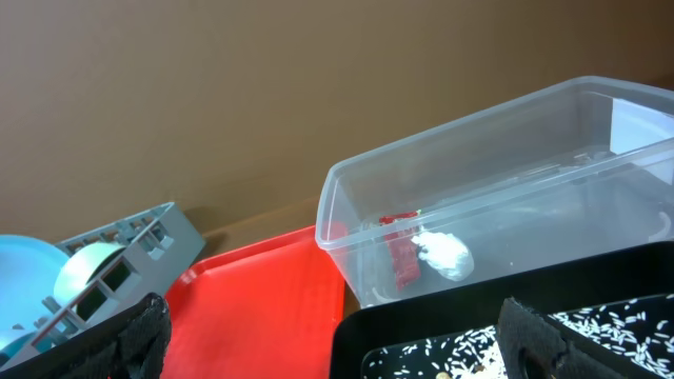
Q: fingertips—the red tray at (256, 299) distance, in inches? Leave out the unit.
A: 14.6
